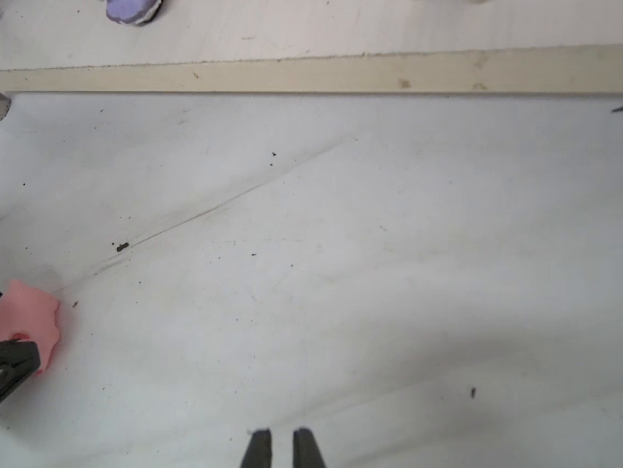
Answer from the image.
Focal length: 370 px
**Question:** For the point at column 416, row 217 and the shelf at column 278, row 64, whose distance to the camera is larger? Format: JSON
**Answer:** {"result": "point at column 416, row 217"}

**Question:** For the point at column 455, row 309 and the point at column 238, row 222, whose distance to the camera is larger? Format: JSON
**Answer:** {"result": "point at column 238, row 222"}

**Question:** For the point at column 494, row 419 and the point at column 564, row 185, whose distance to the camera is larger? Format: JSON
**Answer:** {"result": "point at column 564, row 185"}

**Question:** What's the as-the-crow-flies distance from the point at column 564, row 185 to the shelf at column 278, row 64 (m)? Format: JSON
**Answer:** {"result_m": 0.118}

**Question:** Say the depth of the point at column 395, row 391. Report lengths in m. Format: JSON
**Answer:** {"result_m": 0.143}

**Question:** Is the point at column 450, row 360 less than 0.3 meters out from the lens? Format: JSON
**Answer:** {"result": true}

